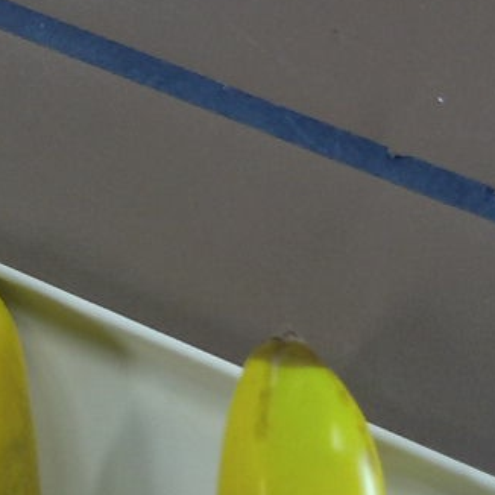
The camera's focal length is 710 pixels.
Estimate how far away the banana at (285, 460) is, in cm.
14.8
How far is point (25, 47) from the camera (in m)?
0.220
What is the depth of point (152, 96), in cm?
21.5
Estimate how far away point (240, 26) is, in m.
0.219
